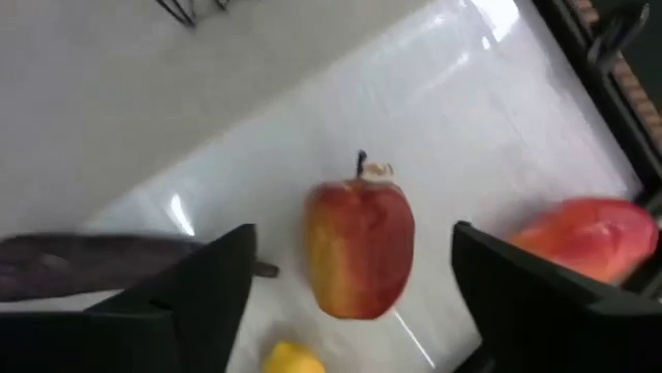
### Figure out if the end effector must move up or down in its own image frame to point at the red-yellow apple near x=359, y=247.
It has to go down to point at the red-yellow apple near x=359, y=247.

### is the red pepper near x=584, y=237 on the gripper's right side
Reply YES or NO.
YES.

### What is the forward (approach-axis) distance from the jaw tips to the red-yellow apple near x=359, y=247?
60 mm along the approach axis.

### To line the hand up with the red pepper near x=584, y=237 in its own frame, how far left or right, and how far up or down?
In the gripper's frame, pointing the fingers straight at the red pepper near x=584, y=237 calls for a shift of 164 mm to the right and 58 mm down.

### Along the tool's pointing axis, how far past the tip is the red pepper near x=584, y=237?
It's 106 mm.

